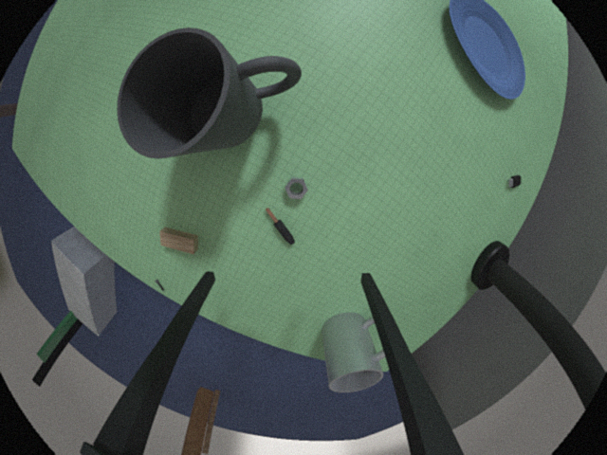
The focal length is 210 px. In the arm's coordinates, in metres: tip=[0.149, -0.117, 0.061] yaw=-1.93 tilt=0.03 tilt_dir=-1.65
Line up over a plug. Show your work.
Plug: at (281, 227)
Going straight down, the gripper lands at: (290, 215)
Offset right in the picture ≈ -0.009 m
Offset up in the picture ≈ -0.010 m
Picture right, in the arm's axes = (cos(yaw), sin(yaw)) = (cos(-1.93), sin(-1.93)) = (-0.352, -0.936)
Picture up, in the arm's axes = (-sin(yaw), cos(yaw)) = (0.936, -0.352)
Move = offset right × picture right + offset up × picture up = -0.009 × (-0.352, -0.936) + (-0.010) × (0.936, -0.352) = (-0.006, 0.012) m
Target = tip + move = (0.149, -0.117) + (-0.006, 0.012) = (0.143, -0.105) m
Distance to move = √((-0.006)² + 0.012²) = 0.013 m
Already lined up (within 0.02 m)? 0.013 < 0.02, so yes
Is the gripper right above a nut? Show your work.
Nut: at (299, 193)
Going straight down, the gripper lands at: (290, 215)
Offset right in the picture ≈ 0.010 m
Offset up in the picture ≈ 0.025 m
Picture right, in the arm's axes = (cos(yaw), sin(yaw)) = (cos(-1.93), sin(-1.93)) = (-0.352, -0.936)
Picture up, in the arm's axes = (-sin(yaw), cos(yaw)) = (0.936, -0.352)
Move = offset right × picture right + offset up × picture up = 0.010 × (-0.352, -0.936) + 0.025 × (0.936, -0.352) = (0.020, -0.018) m
Target = tip + move = (0.149, -0.117) + (0.020, -0.018) = (0.169, -0.135) m
Distance to move = √(0.020² + (-0.018)²) = 0.027 m
Lined up (within 0.02 m)? 0.027 ≥ 0.02, so no
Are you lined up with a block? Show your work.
Block: at (179, 240)
Going straight down, the gripper lands at: (290, 215)
Offset right in the picture ≈ -0.128 m
Offset up in the picture ≈ -0.021 m
Picture right, in the arm's axes = (cos(yaw), sin(yaw)) = (cos(-1.93), sin(-1.93)) = (-0.352, -0.936)
Picture up, in the arm's axes = (-sin(yaw), cos(yaw)) = (0.936, -0.352)
Move = offset right × picture right + offset up × picture up = -0.128 × (-0.352, -0.936) + (-0.021) × (0.936, -0.352) = (0.025, 0.127) m
Target = tip + move = (0.149, -0.117) + (0.025, 0.127) = (0.174, 0.010) m
Distance to move = √(0.025² + 0.127²) = 0.129 m
Lined up (within 0.02 m)? 0.129 ≥ 0.02, so no
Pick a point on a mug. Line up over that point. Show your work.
Mug: at (191, 93)
Going straight down, the gripper lands at: (290, 215)
Offset right in the picture ≈ -0.091 m
Offset up in the picture ≈ 0.131 m
Picture right, in the arm's axes = (cos(yaw), sin(yaw)) = (cos(-1.93), sin(-1.93)) = (-0.352, -0.936)
Picture up, in the arm's axes = (-sin(yaw), cos(yaw)) = (0.936, -0.352)
Move = offset right × picture right + offset up × picture up = -0.091 × (-0.352, -0.936) + 0.131 × (0.936, -0.352) = (0.155, 0.039) m
Target = tip + move = (0.149, -0.117) + (0.155, 0.039) = (0.304, -0.078) m
Distance to move = √(0.155² + 0.039²) = 0.160 m
Already lined up (within 0.02 m)? 0.160 ≥ 0.02, so no
